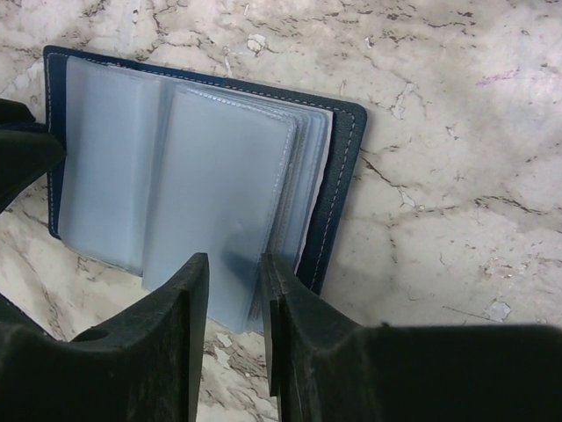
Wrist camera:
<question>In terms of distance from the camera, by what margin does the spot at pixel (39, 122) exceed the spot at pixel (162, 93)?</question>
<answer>About 3.8 centimeters further away.</answer>
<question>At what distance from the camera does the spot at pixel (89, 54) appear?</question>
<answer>17.6 centimeters.</answer>
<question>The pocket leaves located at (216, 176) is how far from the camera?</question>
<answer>About 15.2 centimeters.</answer>
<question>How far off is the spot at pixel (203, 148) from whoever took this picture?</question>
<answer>Roughly 15.2 centimeters.</answer>
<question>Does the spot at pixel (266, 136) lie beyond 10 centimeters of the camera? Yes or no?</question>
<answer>yes</answer>
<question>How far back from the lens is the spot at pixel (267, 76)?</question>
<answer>Its depth is about 14.7 centimeters.</answer>
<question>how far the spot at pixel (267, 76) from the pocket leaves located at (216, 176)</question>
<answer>Close to 4.4 centimeters.</answer>
